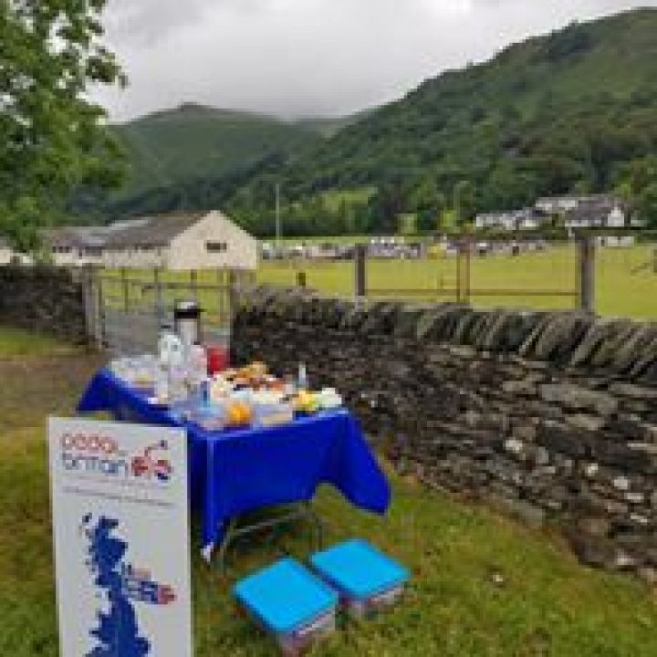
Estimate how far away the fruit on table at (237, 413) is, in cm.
521.9
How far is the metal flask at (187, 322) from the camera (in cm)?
703.9
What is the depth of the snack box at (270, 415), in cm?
531.2
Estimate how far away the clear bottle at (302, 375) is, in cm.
600.4
